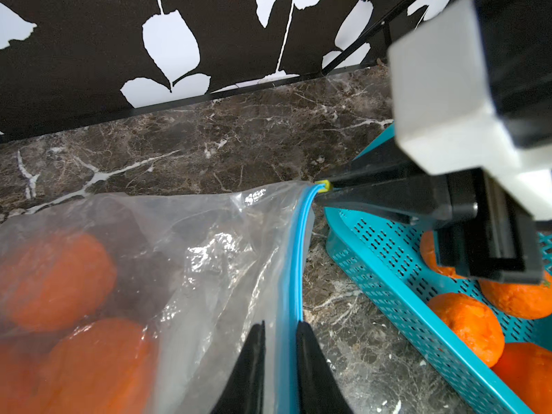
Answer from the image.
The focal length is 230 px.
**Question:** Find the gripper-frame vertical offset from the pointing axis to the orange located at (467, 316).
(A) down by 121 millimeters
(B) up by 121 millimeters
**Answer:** (A)

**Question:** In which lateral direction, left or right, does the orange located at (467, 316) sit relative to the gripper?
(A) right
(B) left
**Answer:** (A)

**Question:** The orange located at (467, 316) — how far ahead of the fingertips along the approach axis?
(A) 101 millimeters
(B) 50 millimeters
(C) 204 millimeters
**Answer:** (A)

